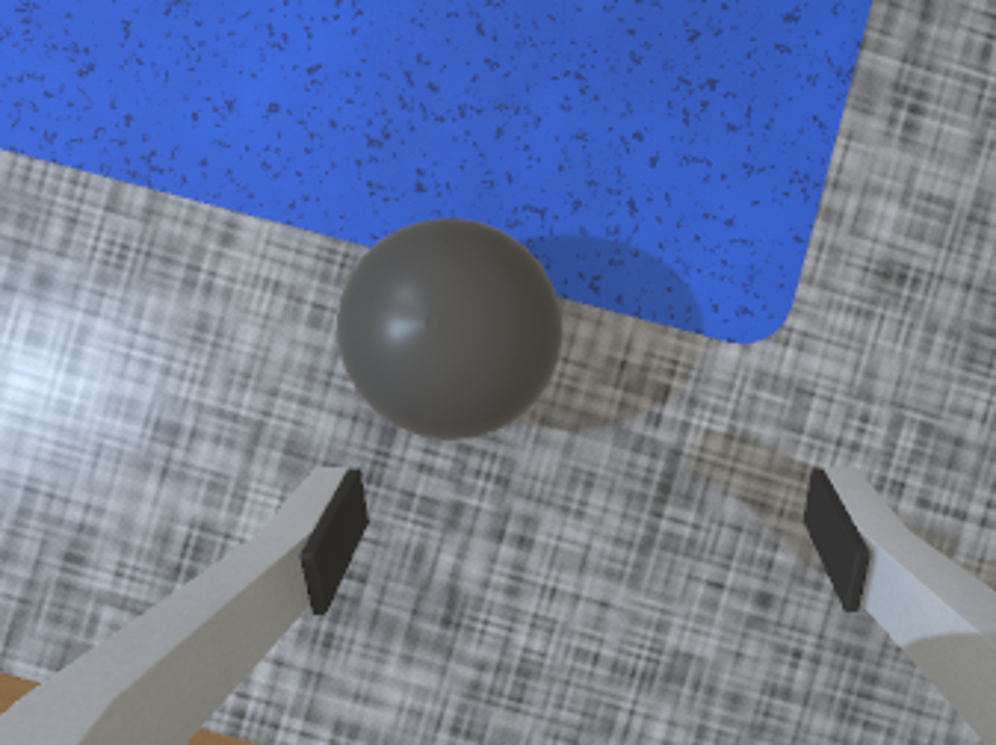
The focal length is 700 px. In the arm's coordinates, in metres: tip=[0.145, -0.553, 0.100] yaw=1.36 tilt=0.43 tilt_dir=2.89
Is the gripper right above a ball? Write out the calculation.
Ball: at (450, 329)
Where the gripper would land: (581, 446)
Error right in the picture: about -0.029 m
Error up in the picture: about 0.032 m
Picture right, in the arm's axes = (cos(yaw), sin(yaw)) = (cos(1.36), sin(1.36)) = (0.209, 0.978)
Picture up, in the arm's axes = (-sin(yaw), cos(yaw)) = (-0.978, 0.209)
Move = error right * picture right + error up * picture up = -0.029 * (0.209, 0.978) + 0.032 * (-0.978, 0.209) = (-0.037, -0.022) m
Target = tip + move = (0.145, -0.553) + (-0.037, -0.022) = (0.108, -0.575) m
Distance to move = sqrt((-0.037)^2 + (-0.022)^2) = 0.043 m
Lined up (within 0.02 m)? 0.043 >= 0.02, so no
